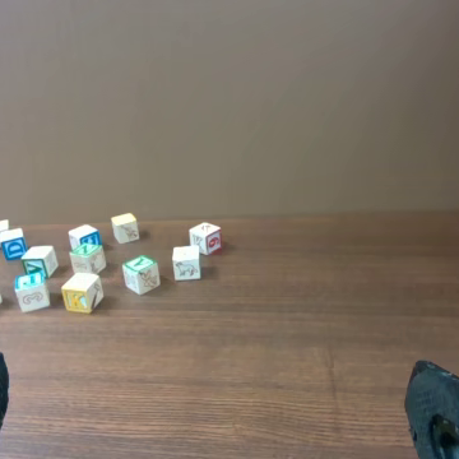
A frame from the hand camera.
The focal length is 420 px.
[request] Can you estimate how wide the pale letter cube @ [142, 276] actually is? Answer in a sentence.
[reply] To fit around the pale letter cube @ [142, 276], the fingers should spread 4.1 cm.
